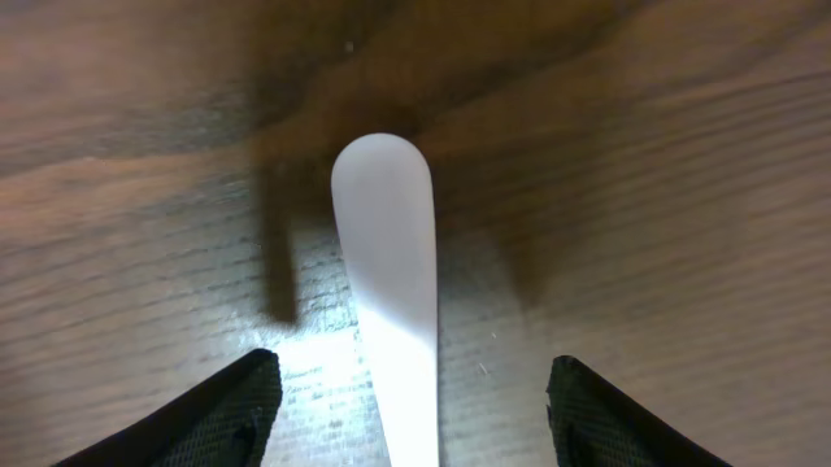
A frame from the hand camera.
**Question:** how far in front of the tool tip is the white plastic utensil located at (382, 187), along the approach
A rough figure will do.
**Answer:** 2 cm.

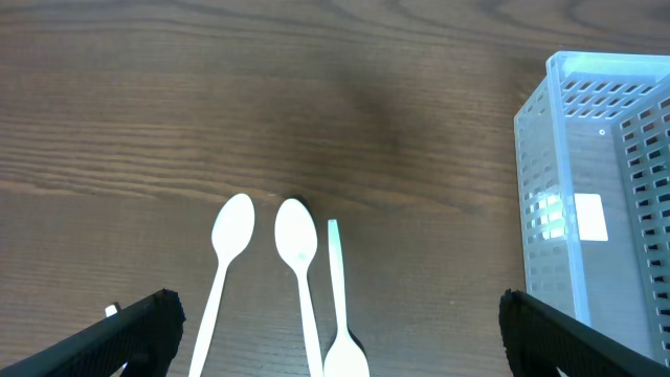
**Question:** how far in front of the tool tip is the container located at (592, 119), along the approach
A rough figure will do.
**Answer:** 27 cm.

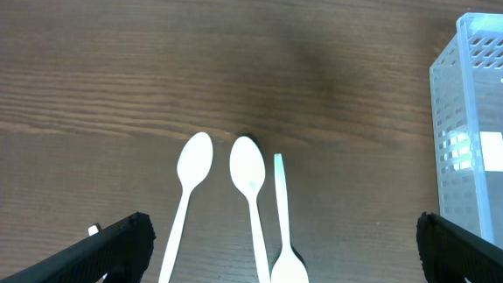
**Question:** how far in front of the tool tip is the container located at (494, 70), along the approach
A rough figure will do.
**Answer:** 27 cm.

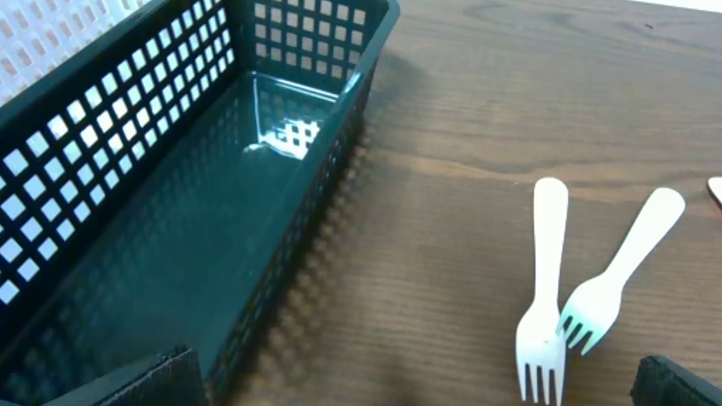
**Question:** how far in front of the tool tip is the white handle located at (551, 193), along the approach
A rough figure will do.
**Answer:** 23 cm.

